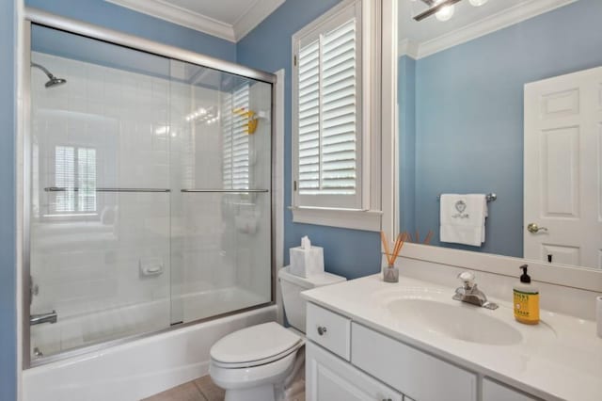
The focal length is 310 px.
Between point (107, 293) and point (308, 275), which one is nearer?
point (308, 275)

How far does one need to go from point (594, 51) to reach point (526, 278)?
2.35ft

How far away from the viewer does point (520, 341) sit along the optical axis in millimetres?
851

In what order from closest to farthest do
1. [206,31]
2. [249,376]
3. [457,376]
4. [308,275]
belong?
1. [457,376]
2. [249,376]
3. [308,275]
4. [206,31]

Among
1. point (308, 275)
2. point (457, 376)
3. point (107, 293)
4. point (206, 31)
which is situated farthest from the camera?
point (206, 31)

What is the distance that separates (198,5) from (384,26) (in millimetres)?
1699

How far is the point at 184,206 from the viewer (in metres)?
2.35

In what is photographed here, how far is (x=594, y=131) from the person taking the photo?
3.07ft

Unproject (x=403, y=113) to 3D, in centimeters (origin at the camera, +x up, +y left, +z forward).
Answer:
(41, -48, 148)

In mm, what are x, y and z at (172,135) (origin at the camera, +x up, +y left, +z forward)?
(494, 971, 2375)

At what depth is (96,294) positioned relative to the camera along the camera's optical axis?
2.16 meters

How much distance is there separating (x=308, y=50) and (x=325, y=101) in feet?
1.32

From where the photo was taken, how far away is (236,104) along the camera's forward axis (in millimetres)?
2389

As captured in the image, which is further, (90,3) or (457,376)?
(90,3)

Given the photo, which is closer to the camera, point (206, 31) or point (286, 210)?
point (286, 210)

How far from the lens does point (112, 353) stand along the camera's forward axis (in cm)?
167

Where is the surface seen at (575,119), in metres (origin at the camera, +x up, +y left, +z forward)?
(0.25, -0.85, 0.98)

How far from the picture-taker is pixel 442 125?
1.34 m

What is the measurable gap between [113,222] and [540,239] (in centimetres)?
243

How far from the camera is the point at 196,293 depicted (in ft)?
7.56

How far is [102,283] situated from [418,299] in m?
2.11

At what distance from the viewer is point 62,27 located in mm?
1590

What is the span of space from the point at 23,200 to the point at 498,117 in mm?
2095
